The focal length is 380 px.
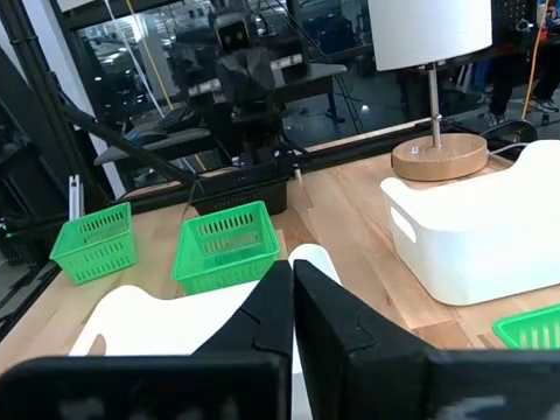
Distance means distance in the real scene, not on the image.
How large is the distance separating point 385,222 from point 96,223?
0.471 meters

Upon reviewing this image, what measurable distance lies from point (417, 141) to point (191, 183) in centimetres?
42.3

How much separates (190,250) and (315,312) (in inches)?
16.04

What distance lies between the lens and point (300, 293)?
0.086 metres

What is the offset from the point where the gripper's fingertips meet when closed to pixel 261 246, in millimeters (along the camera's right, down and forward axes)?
(-29, 31, 397)

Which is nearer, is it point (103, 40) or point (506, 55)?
point (506, 55)

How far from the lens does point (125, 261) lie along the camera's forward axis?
53.7cm

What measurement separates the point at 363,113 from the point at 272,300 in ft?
11.986

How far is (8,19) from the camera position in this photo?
0.607m

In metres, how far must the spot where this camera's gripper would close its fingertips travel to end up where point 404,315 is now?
0.265

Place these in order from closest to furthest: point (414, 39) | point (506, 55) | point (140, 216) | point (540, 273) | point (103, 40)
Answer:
point (540, 273) < point (414, 39) < point (140, 216) < point (506, 55) < point (103, 40)

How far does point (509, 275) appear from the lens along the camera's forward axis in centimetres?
32.1

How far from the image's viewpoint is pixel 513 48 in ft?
7.099

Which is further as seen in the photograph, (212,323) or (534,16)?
(534,16)

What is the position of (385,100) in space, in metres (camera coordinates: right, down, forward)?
(0.959, -0.996, 3.495)

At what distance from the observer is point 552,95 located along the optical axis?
2.945 meters

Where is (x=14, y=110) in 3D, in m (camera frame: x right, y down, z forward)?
(-1.730, -0.650, 2.348)

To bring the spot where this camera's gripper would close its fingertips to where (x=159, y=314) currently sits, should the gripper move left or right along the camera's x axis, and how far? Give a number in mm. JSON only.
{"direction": "left", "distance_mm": 124}

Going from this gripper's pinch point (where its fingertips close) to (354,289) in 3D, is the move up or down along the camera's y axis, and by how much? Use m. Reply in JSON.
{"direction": "down", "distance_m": 0.063}

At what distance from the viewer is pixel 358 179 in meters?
0.655

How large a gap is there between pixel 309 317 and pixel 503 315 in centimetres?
30.4

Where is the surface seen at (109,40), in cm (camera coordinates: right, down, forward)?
(-155.2, -154.0, 332.0)

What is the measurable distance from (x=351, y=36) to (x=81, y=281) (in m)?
3.346

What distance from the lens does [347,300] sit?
7.8 centimetres

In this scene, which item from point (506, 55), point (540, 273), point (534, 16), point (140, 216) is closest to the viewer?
point (540, 273)

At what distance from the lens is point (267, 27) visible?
560 mm

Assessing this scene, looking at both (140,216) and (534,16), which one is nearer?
(140,216)
